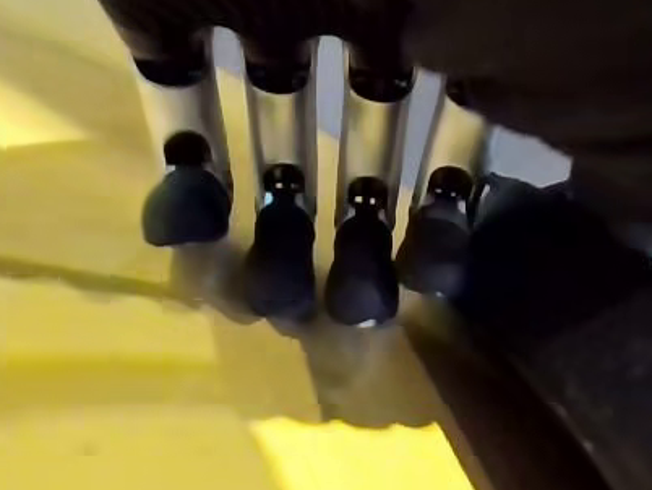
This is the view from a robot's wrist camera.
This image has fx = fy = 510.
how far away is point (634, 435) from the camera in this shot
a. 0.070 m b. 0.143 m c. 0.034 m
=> a.
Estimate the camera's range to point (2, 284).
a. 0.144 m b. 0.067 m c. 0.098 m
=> b.
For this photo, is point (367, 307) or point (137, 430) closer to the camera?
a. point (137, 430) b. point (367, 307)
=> a.
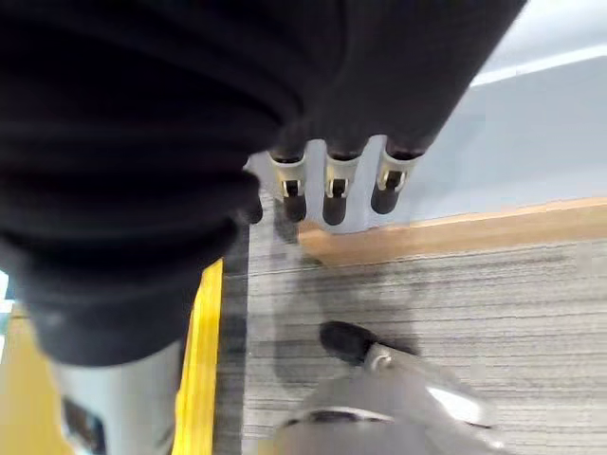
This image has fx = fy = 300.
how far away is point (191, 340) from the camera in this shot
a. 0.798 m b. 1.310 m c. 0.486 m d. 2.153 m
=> c.
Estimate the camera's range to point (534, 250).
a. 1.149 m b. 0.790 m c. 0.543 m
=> c.
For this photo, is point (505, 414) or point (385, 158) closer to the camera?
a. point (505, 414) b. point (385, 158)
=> b.
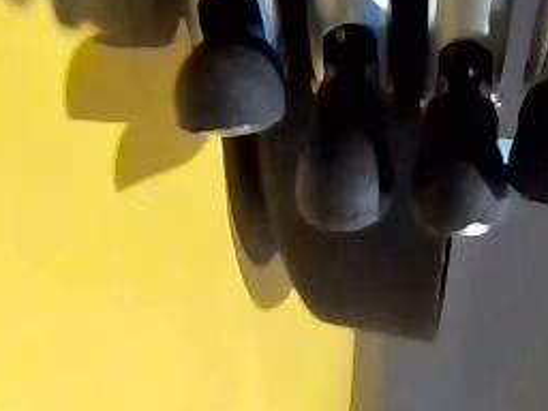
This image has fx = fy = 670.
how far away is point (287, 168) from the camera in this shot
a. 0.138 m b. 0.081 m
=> a.
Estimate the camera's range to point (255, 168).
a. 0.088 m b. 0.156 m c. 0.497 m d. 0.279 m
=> b.
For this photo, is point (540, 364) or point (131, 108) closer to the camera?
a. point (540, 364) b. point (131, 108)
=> b.
